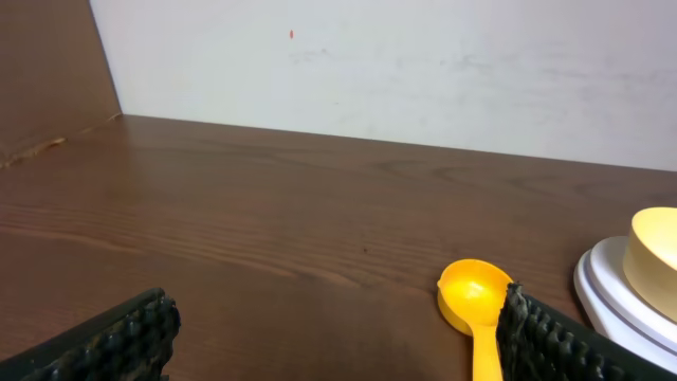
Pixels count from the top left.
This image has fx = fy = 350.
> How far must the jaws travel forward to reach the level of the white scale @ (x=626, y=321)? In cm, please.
12.4 cm
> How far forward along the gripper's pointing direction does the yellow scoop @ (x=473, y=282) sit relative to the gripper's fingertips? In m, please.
0.184 m
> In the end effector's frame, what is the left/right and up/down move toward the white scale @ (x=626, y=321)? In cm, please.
22.4 cm right; 13.6 cm down
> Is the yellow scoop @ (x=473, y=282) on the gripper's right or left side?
right
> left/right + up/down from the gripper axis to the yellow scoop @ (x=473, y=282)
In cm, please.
12.6 cm right; 14.9 cm down
